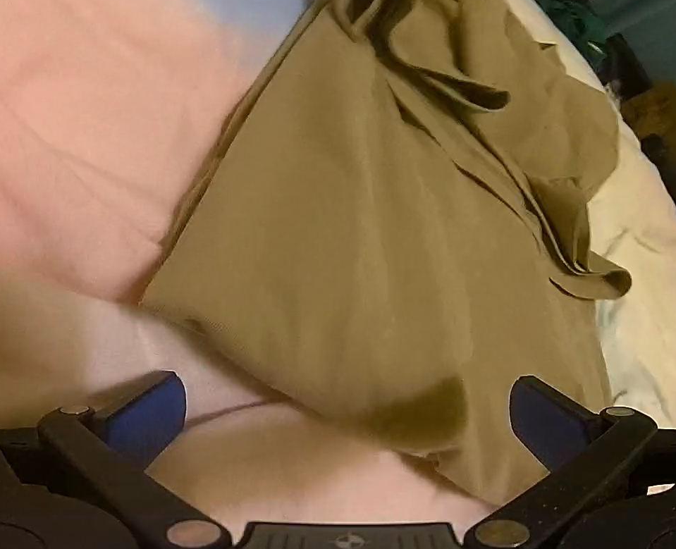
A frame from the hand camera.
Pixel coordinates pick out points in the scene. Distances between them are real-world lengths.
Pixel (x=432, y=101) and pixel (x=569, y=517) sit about 9.2 inches from each other.
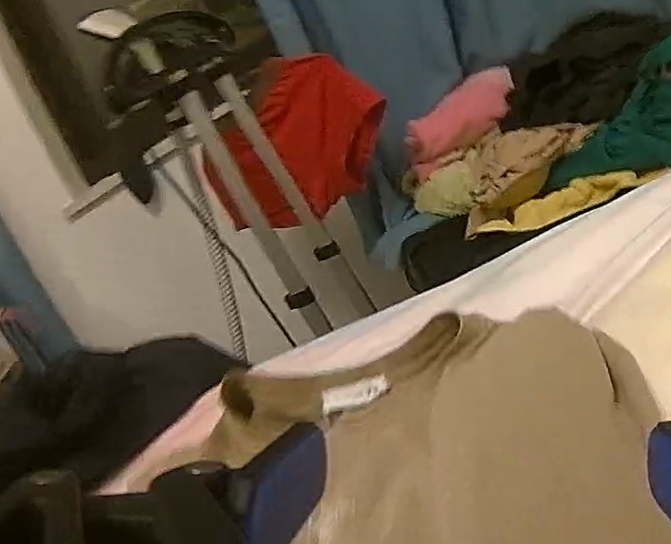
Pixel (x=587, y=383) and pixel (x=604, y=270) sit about 6.3 inches from each other.
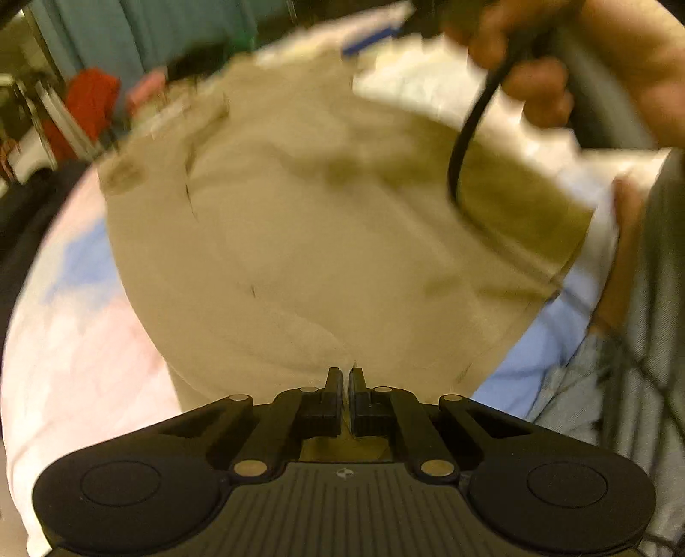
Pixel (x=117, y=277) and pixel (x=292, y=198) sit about 8.5 inches from each other.
